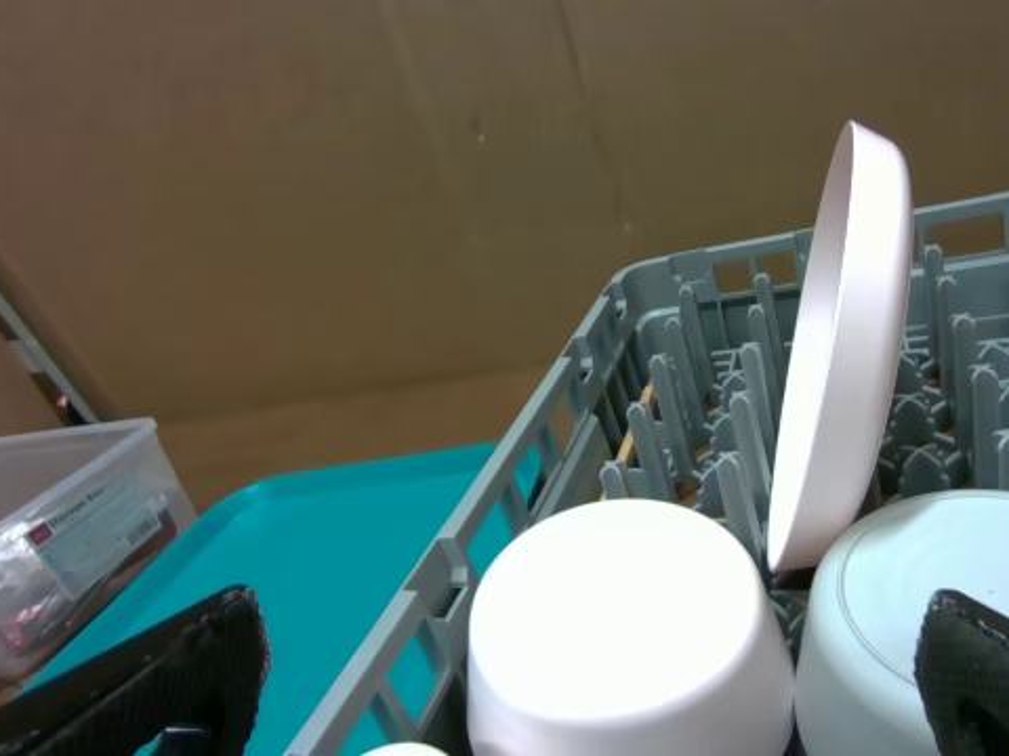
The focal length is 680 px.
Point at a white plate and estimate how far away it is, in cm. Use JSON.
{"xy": [854, 295], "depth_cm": 20.4}
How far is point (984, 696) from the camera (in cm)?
8.0
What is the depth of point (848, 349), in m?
0.20
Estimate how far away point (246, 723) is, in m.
0.09
